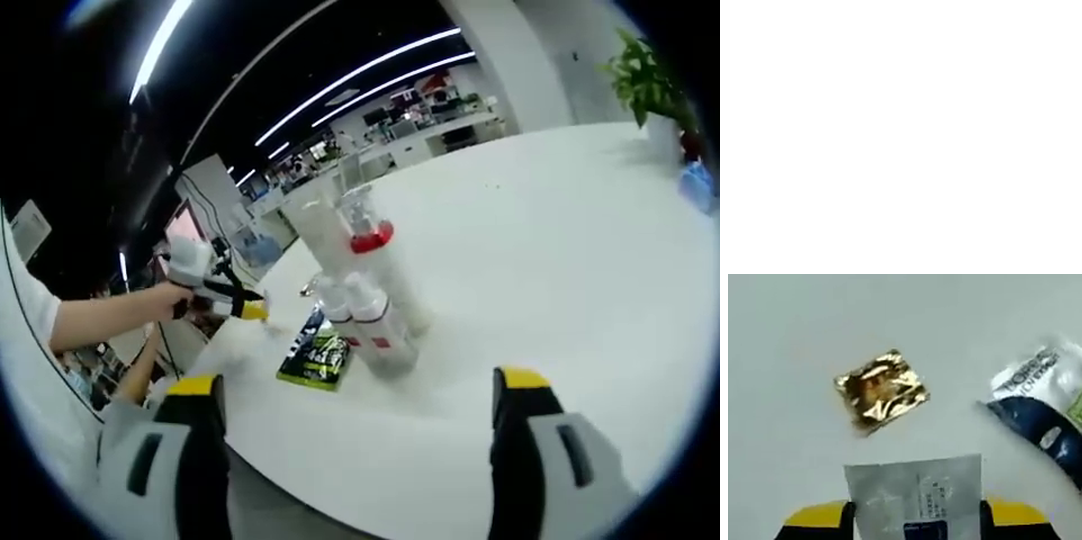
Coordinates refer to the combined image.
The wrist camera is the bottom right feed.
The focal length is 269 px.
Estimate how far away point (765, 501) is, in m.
0.18
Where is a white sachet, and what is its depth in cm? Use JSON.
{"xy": [917, 507], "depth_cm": 12.3}
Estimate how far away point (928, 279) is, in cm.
30.5
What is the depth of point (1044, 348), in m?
0.22
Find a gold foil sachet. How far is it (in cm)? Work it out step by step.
Position in the image: (881, 389)
Edges: (849, 407), (913, 371)
Span in pixels = sqrt((913 - 849)**2 + (407 - 371)**2) = 73 px
Physical span ~ 6.2 cm
Depth = focal length * physical span / span in pixels = 269 * 6.2 / 73 = 22.8 cm
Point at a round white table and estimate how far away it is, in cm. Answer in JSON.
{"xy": [857, 279], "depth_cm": 32.5}
